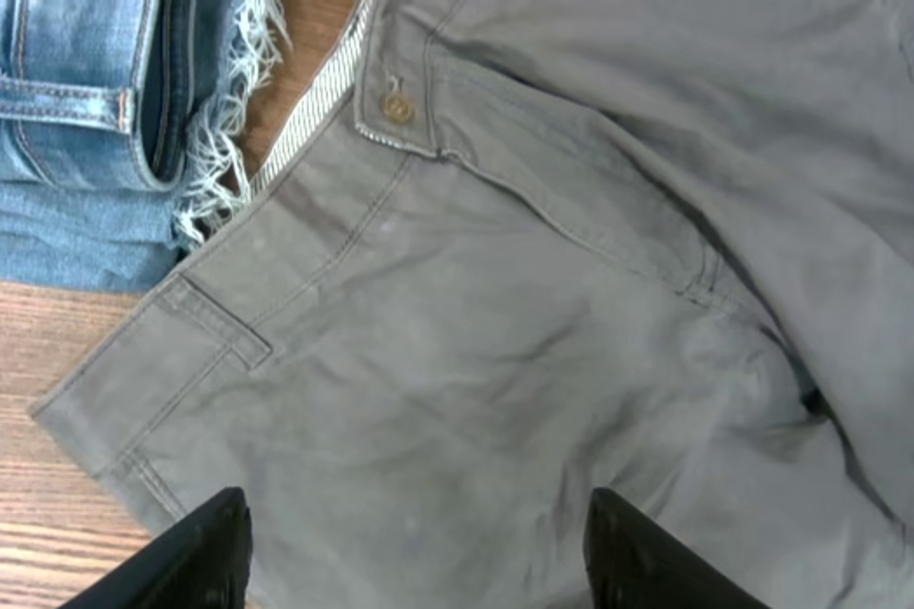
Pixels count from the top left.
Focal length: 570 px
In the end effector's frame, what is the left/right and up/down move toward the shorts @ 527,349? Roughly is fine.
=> 5 cm right, then 6 cm down.
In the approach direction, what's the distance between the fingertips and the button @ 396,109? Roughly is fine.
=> 19 cm.
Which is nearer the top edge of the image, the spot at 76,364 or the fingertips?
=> The spot at 76,364.
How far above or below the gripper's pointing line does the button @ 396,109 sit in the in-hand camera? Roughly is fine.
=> 4 cm up.
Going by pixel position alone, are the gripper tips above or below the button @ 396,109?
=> Below.
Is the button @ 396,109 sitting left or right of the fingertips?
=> Left.
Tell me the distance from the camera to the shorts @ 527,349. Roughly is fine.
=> 27 cm.
